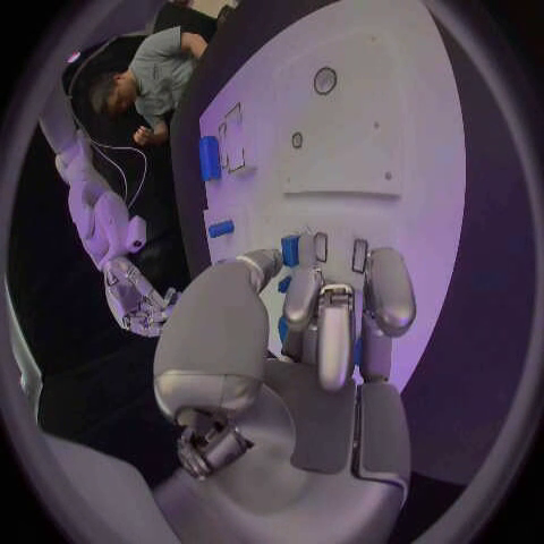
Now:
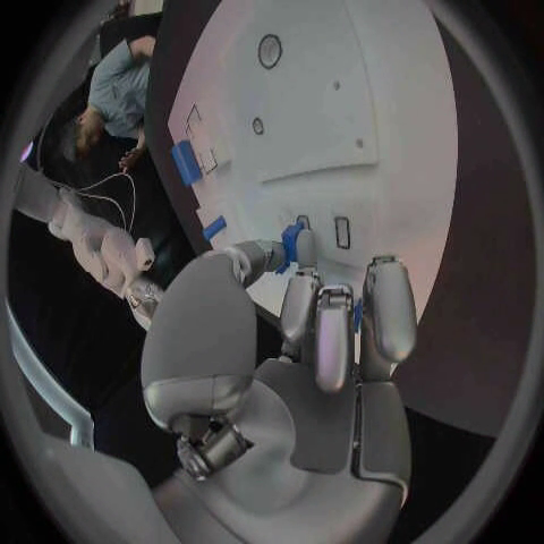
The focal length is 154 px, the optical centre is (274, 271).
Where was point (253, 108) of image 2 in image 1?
[296, 123]
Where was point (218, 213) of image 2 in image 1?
[227, 216]
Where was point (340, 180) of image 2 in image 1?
[364, 206]
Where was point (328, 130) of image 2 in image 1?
[362, 159]
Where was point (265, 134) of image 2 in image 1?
[303, 148]
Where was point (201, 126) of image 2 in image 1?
[237, 126]
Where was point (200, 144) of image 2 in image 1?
[230, 143]
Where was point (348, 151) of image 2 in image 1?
[377, 180]
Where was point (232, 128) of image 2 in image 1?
[269, 137]
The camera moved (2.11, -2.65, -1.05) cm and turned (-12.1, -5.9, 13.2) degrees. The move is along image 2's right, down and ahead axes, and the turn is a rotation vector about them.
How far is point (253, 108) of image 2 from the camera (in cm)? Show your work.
Same point in image 1: (296, 123)
Lens distortion: too large to triangulate
Estimated depth ~ 10.2 cm
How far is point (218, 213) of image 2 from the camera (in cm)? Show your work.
Same point in image 1: (227, 216)
Lens distortion: too large to triangulate
Estimated depth ~ 24.5 cm
